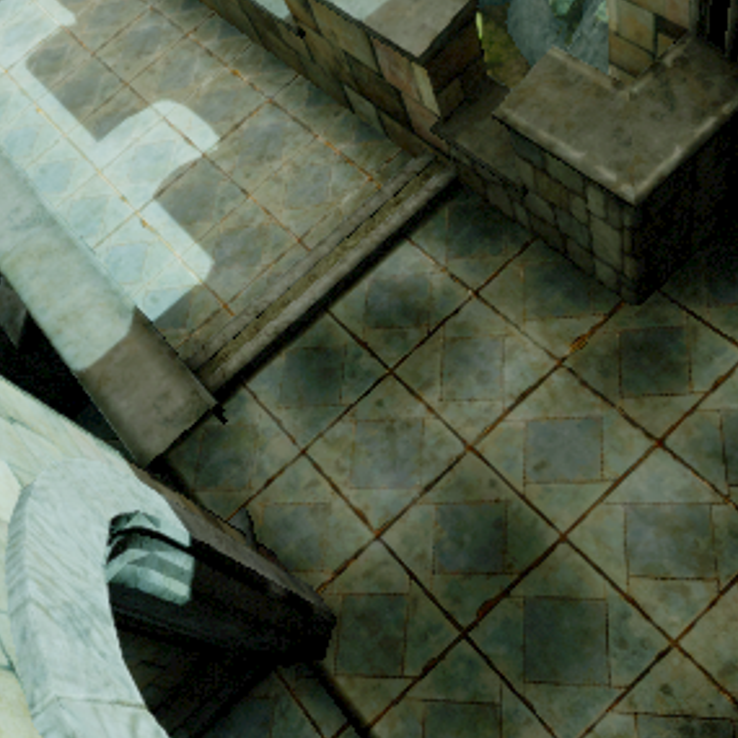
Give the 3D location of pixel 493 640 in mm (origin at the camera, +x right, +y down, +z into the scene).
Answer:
(880, 1916, 5907)

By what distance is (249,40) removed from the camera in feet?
32.4

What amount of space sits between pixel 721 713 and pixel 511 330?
316 cm

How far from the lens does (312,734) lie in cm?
599

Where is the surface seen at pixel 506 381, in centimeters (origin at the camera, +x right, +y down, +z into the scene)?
(112, 10, 673)

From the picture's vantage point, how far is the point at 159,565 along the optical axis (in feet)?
13.2

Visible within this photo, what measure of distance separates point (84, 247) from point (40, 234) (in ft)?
2.03

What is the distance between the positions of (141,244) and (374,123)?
2.81 metres

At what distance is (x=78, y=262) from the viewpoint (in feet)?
26.9

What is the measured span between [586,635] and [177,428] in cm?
362

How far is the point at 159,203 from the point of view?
911 cm

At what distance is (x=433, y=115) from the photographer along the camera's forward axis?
714 cm

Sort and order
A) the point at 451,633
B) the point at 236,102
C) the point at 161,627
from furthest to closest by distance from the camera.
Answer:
the point at 236,102, the point at 451,633, the point at 161,627

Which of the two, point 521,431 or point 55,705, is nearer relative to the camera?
point 55,705

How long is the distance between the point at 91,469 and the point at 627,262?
425cm

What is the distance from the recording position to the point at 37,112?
1038cm

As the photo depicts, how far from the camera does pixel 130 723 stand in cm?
206

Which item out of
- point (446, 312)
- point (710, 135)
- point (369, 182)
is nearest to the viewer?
point (710, 135)

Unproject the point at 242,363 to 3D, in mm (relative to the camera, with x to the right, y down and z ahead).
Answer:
(-1131, -54, 7397)

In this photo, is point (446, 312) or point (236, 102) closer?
point (446, 312)

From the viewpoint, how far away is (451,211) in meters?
7.63

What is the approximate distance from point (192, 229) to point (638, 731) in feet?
20.6

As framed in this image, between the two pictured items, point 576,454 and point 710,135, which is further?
point 576,454
